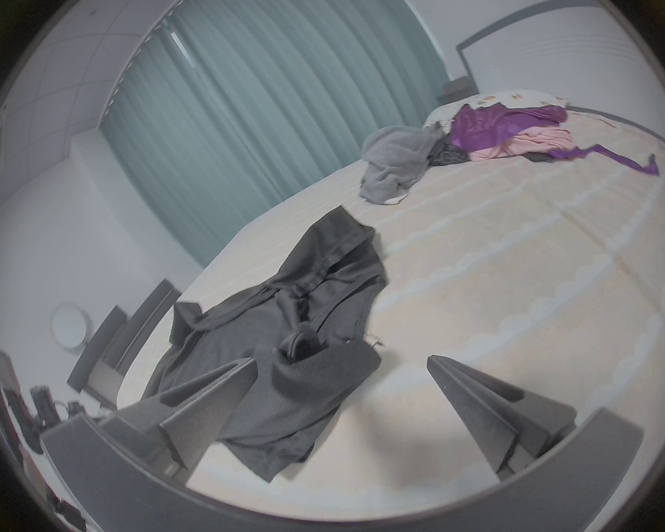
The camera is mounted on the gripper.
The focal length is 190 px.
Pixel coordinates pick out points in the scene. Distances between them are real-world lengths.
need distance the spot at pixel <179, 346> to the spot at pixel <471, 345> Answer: 49.3 centimetres
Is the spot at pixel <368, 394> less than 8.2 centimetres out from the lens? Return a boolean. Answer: false
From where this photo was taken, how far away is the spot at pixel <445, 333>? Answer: 12.1 centimetres
